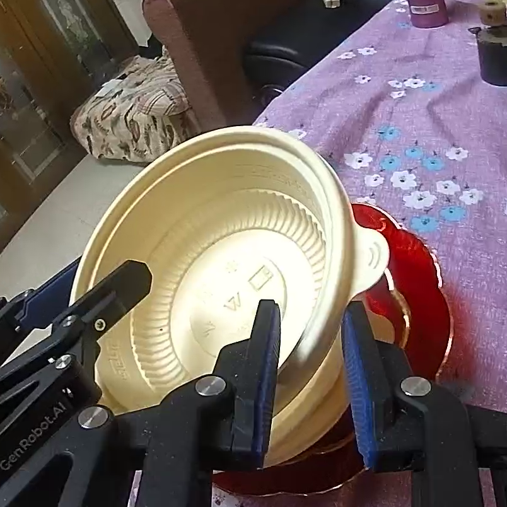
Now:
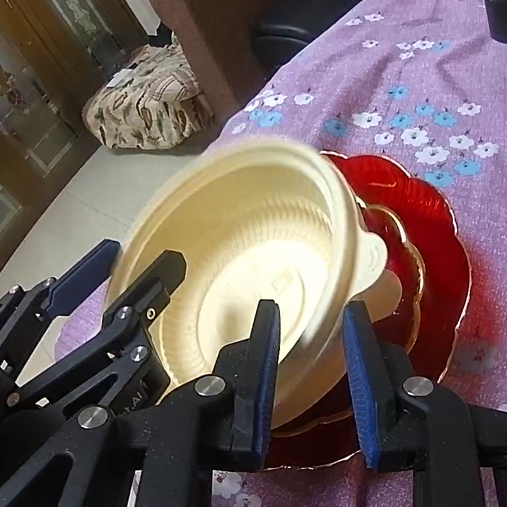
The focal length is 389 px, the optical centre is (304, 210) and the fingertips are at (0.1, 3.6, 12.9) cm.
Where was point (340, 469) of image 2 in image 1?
[330, 496]
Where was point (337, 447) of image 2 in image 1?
[328, 477]
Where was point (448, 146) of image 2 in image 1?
[435, 191]
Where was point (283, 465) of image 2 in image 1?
[278, 491]
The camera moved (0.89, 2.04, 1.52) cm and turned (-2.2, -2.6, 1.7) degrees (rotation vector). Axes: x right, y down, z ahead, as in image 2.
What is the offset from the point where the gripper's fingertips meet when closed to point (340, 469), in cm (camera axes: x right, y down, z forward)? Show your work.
Match in image 1: (330, 496)
Lens distortion: too large to triangulate
Estimated depth ≈ 16.4 cm
Right of the camera ≈ 1.8 cm
Down from the camera ≈ 13.1 cm
From the fingertips = (right, down, depth) − fingertips = (1.8, 13.1, 16.4) − (0.1, 3.6, 12.9) = (1.7, 9.5, 3.5) cm
Would the fingertips close on that exact spot? no
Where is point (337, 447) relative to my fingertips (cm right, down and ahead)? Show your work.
Match in image 1: (328, 477)
Lens distortion: too large to triangulate
Estimated depth ≈ 15.5 cm
Right of the camera ≈ 1.5 cm
Down from the camera ≈ 11.0 cm
From the fingertips = (right, down, depth) − fingertips = (1.5, 11.0, 15.5) − (0.1, 3.6, 12.9) = (1.4, 7.4, 2.6) cm
Would the fingertips close on that exact spot? no
